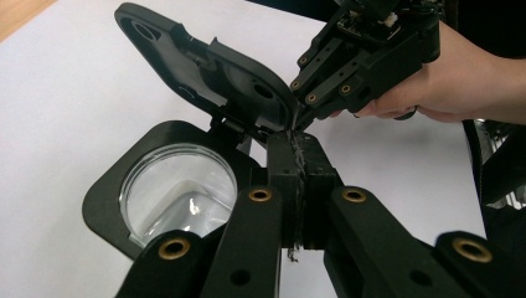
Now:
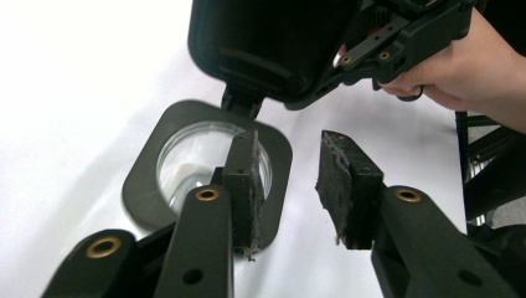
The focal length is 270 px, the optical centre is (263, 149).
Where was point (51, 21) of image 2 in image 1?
[44, 67]
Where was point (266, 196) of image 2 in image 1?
hidden
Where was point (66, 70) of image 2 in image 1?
[61, 112]
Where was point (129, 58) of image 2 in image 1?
[119, 91]
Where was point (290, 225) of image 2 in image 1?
hidden
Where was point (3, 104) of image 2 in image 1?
[5, 154]
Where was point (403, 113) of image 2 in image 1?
hidden
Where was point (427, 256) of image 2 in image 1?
on the gripper
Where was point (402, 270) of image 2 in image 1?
on the gripper
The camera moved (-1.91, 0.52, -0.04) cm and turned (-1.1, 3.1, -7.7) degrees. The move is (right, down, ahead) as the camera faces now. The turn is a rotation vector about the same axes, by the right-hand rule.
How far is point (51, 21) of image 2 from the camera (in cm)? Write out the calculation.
Same point in image 1: (44, 67)
Lens distortion: small
Without the rotation = (44, 67) rotated by (1.1, -3.1, 7.7) degrees = (31, 26)
Disparity in x = 31 - 51 = -20 px
Pixels from centre = 31 - 263 = -232 px
Depth = (focal length * move right - pixels from centre * move ahead) / disparity = (270 * (-1.91) - (-232) * (-0.04)) / (-20) = (-515.7 - 9.28) / (-20) = -524.98 / (-20) = 26.2 cm
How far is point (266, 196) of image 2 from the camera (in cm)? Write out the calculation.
Same point in image 1: hidden, so can't triangulate
Estimated depth: about 13.5 cm
